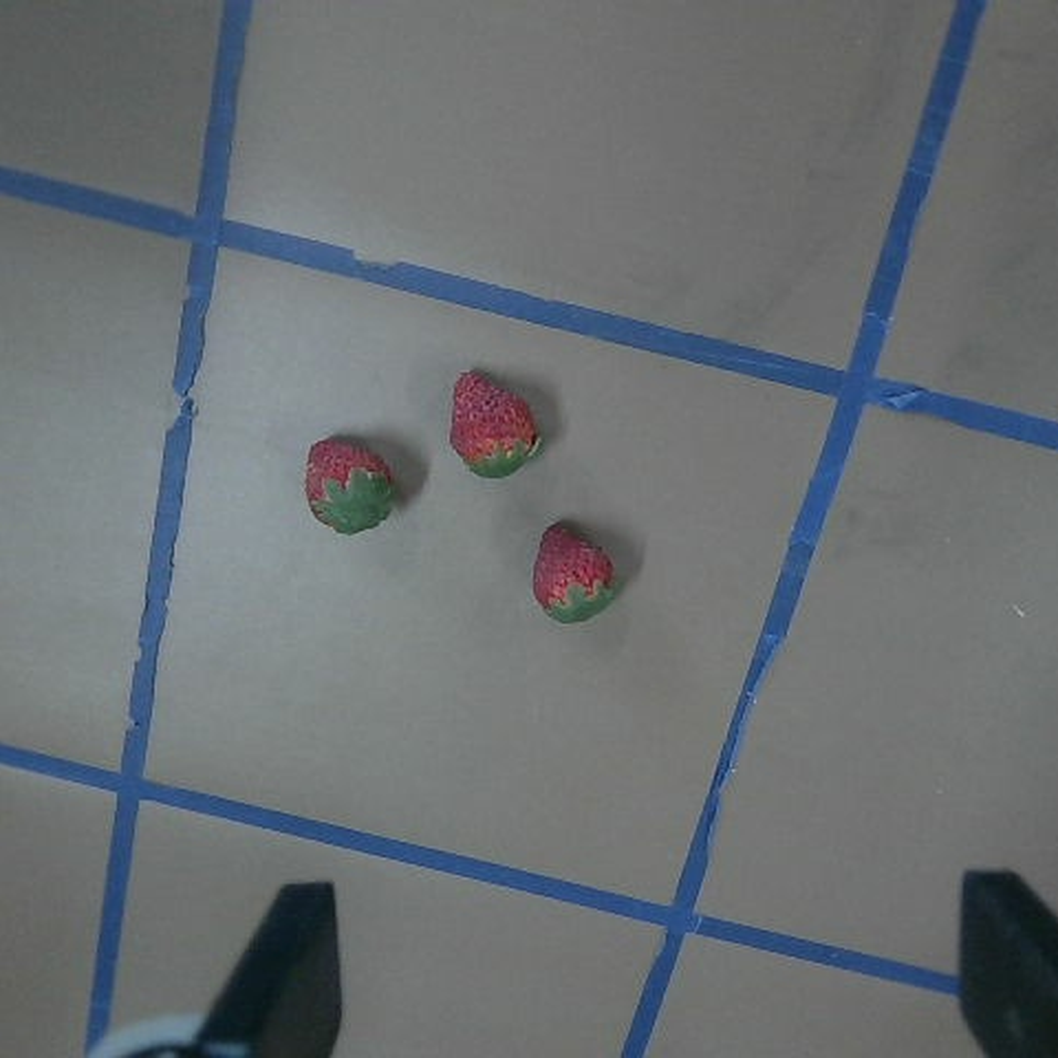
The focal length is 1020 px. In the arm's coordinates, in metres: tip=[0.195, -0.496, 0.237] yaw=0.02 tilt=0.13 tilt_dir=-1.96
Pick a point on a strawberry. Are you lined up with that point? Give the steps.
Strawberry: at (490, 430)
Where the gripper would land: (633, 543)
Error right in the image ≈ -0.049 m
Error up in the image ≈ 0.049 m
Image right, in the arm's axes = (cos(yaw), sin(yaw)) = (cos(0.02), sin(0.02)) = (1.000, 0.020)
Image up, in the arm's axes = (-sin(yaw), cos(yaw)) = (-0.020, 1.000)
Move = error right × image right + error up × image up = -0.049 × (1.000, 0.020) + 0.049 × (-0.020, 1.000) = (-0.050, 0.048) m
New position = tip + move = (0.195, -0.496) + (-0.050, 0.048) = (0.145, -0.448) m
Distance to move = √((-0.050)² + 0.048²) = 0.069 m
Lined up (within 0.02 m)? 0.069 ≥ 0.02, so no
